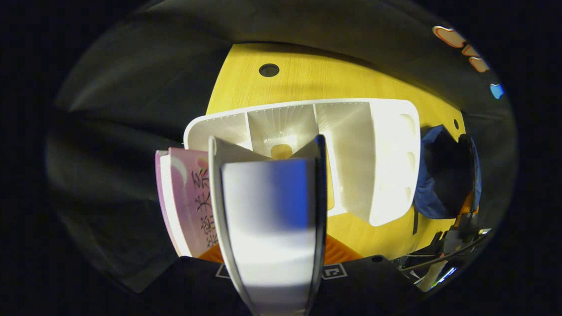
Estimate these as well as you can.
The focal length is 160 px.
Of the pink-covered book @ [190, 200] and the dark cover @ [270, 235], which is a longer way from the camera? -> pink-covered book
Determine whether the yellow wooden desk @ [309, 80] is located at a distance greater than 0.5 metres from the camera. Write 1 for yes and 0 for no. -> 0
How far into the scene is the surface at [344, 189], counting from the camera in metres? -> 0.331
For the log: distance between the pink-covered book @ [190, 200] and the dark cover @ [270, 235] in metres? -> 0.114
In this picture, how far from the camera is the surface at [239, 62] in metres? -> 0.341
which is nearer, the surface at [219, 203] or the surface at [200, 231] -> surface at [219, 203]
The surface at [216, 150] or the surface at [270, 50]: which one is farther away from the camera? -> surface at [270, 50]
If you stretched a string from the yellow wooden desk @ [309, 80] straight to the surface at [344, 189], how long would it be in metres? -> 0.313
